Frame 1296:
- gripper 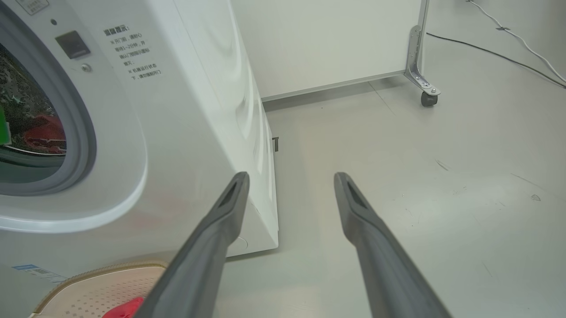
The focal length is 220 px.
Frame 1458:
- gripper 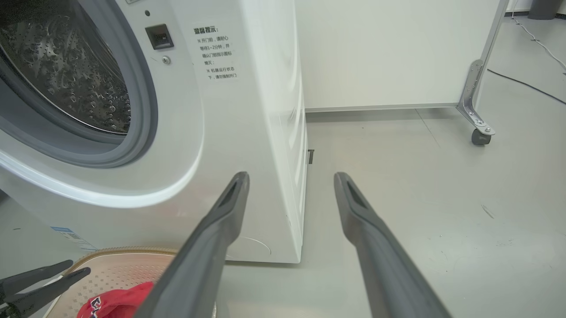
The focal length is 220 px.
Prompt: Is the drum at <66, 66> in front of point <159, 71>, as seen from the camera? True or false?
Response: false

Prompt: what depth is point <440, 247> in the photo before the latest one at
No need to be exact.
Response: It's roughly 42 centimetres from the lens.

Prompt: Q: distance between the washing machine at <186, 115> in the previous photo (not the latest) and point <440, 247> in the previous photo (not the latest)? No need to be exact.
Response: Looks like 50 centimetres.

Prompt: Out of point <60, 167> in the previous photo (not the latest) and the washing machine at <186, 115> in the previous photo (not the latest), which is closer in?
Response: The washing machine at <186, 115> in the previous photo (not the latest) is closer.

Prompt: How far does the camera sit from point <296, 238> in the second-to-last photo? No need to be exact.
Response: The depth is 49 centimetres.

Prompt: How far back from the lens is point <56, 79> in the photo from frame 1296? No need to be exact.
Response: It's 20 centimetres away.

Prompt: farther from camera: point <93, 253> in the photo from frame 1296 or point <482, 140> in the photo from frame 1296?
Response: My answer is point <482, 140> in the photo from frame 1296.

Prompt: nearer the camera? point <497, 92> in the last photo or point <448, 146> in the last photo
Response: That would be point <448, 146> in the last photo.

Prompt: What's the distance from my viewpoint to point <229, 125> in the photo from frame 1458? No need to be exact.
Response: I'd estimate 23 centimetres.

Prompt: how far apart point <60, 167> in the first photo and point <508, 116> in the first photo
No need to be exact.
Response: 106 centimetres or so.

